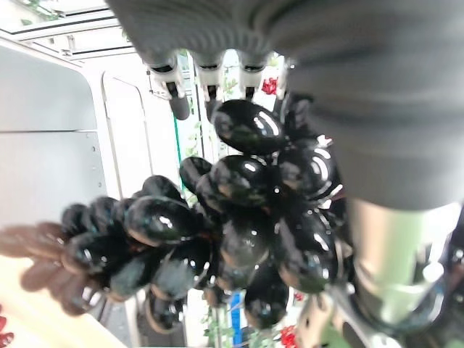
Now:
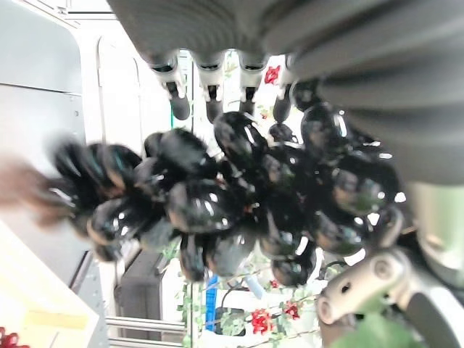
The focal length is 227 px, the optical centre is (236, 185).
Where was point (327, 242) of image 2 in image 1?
moved
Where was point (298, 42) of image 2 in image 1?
on the gripper
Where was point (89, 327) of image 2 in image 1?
out of view
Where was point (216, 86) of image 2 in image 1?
on the gripper
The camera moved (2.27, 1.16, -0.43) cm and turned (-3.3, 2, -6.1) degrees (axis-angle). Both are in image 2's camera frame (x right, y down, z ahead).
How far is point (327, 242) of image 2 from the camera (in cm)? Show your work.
Same point in image 1: it moved, so can't triangulate
Depth ≈ 10.7 cm
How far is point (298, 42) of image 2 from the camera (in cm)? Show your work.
Same point in image 1: it moves with the camera, so can't triangulate
Depth ≈ 6.0 cm
